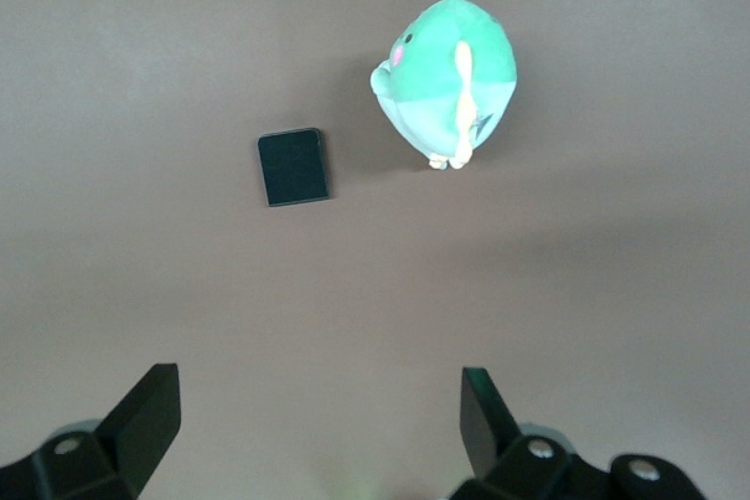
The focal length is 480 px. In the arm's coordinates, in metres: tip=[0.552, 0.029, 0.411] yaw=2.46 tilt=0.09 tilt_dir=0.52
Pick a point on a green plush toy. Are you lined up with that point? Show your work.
Green plush toy: pixel (445, 83)
Spot straight below the gripper: (354, 185)
Error right in the image: about 0.075 m
Error up in the image: about 0.107 m
Image right, in the arm's axes = (cos(yaw), sin(yaw)) = (cos(2.46), sin(2.46)) = (-0.777, 0.630)
Image up, in the arm's axes = (-sin(yaw), cos(yaw)) = (-0.630, -0.777)
Move = error right * image right + error up * image up = 0.075 * (-0.777, 0.630) + 0.107 * (-0.630, -0.777) = (-0.126, -0.036) m
Target = tip + move = (0.552, 0.029) + (-0.126, -0.036) = (0.426, -0.007) m
Distance to move = sqrt((-0.126)^2 + (-0.036)^2) = 0.131 m
Lined up (within 0.02 m)? 0.131 >= 0.02, so no
